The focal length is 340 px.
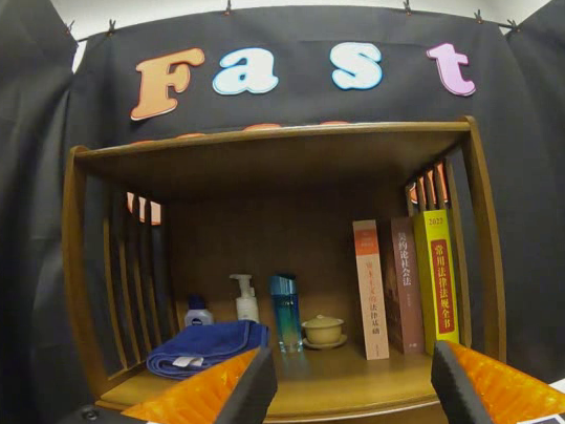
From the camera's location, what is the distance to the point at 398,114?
1.070m

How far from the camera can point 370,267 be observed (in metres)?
0.566

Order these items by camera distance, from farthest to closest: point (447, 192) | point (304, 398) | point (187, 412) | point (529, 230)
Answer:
point (529, 230), point (447, 192), point (304, 398), point (187, 412)

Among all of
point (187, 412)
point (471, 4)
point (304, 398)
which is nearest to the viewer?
point (187, 412)

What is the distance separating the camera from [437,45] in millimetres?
1132

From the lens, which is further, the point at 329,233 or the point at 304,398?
the point at 329,233

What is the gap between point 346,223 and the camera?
2.516 ft

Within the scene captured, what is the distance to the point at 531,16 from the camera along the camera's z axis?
1.064m

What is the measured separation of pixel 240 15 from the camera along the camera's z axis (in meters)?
1.256

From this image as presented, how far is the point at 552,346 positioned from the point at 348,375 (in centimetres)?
94.3

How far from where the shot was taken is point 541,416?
2.26 inches

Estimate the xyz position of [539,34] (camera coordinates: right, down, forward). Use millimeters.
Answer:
(1128, -977, 1044)

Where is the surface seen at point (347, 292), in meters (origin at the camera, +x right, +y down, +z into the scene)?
(0.141, 0.207, 0.740)

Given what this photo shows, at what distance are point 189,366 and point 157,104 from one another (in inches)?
40.28

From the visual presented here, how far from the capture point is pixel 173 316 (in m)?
0.738

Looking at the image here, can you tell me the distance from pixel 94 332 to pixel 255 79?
1045 millimetres

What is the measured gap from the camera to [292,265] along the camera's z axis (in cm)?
76.0

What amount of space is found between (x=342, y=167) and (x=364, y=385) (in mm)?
414

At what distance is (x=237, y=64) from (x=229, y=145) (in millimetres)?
889

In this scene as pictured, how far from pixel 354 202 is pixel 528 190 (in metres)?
0.713

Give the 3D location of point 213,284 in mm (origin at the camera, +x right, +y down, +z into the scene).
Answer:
(-164, 189, 765)

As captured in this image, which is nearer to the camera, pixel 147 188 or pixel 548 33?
pixel 147 188

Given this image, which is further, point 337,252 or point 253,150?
point 337,252
